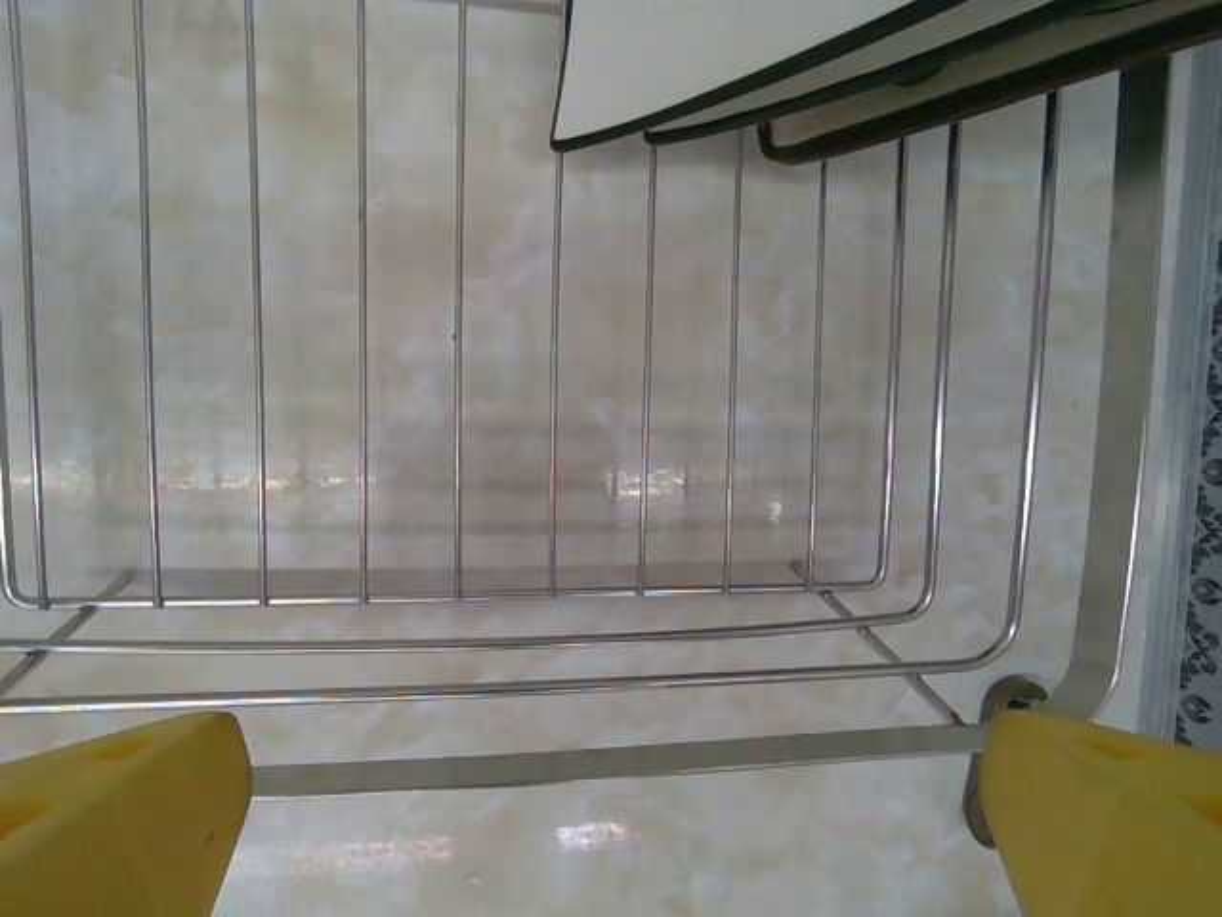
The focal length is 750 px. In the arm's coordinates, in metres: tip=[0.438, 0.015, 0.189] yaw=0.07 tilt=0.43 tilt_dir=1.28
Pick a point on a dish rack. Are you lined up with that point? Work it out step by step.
Dish rack: at (646, 549)
Spot straight below the gripper: (533, 539)
Offset right in the image ≈ 0.042 m
Offset up in the image ≈ -0.005 m
Image right, in the arm's axes = (cos(yaw), sin(yaw)) = (cos(0.07), sin(0.07)) = (0.998, 0.070)
Image up, in the arm's axes = (-sin(yaw), cos(yaw)) = (-0.070, 0.998)
Move = offset right × image right + offset up × image up = 0.042 × (0.998, 0.070) + (-0.005) × (-0.070, 0.998) = (0.042, -0.002) m
Target = tip + move = (0.438, 0.015) + (0.042, -0.002) = (0.480, 0.013) m
Distance to move = √(0.042² + (-0.002)²) = 0.042 m
Lined up (within 0.02 m)? 0.042 ≥ 0.02, so no
